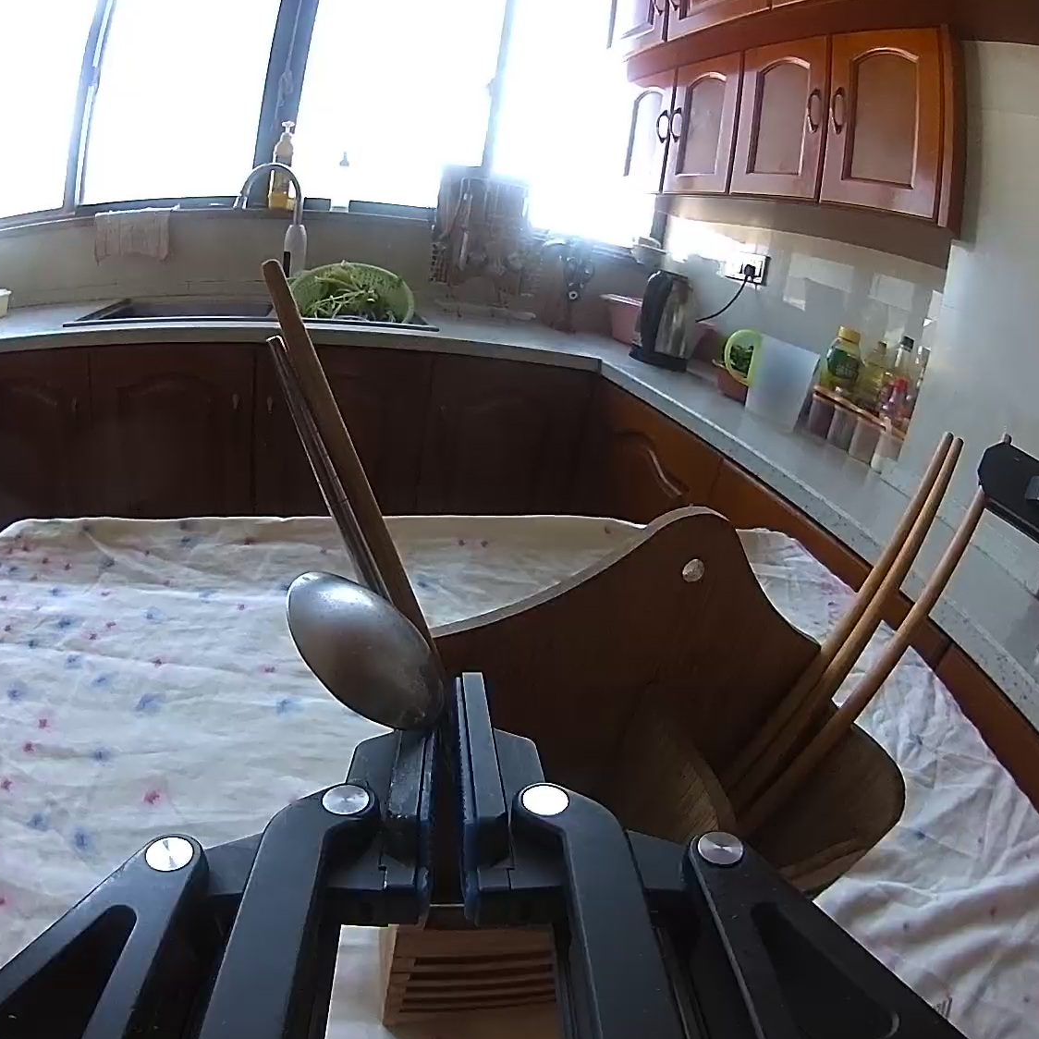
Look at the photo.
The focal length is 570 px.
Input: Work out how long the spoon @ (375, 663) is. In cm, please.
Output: 3.7 centimetres.
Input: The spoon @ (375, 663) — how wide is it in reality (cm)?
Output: 1.9 centimetres.
